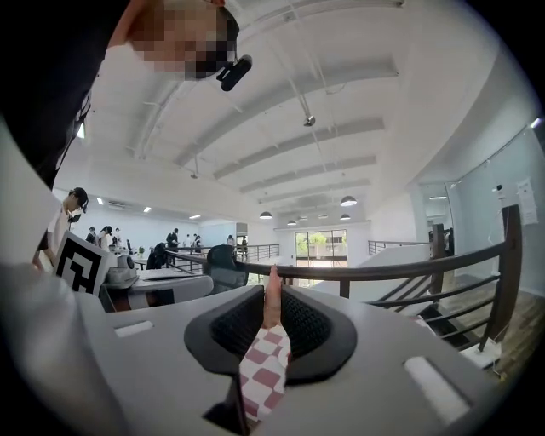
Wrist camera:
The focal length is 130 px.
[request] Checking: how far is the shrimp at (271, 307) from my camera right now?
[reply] That's 9.7 centimetres.
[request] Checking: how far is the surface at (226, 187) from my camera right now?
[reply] That's 480.7 centimetres.
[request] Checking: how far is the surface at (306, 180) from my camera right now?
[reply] That's 443.7 centimetres.
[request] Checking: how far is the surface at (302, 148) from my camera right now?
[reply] That's 311.9 centimetres.
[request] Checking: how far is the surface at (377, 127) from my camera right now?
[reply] That's 207.0 centimetres.
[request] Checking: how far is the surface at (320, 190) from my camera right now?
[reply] That's 481.9 centimetres.
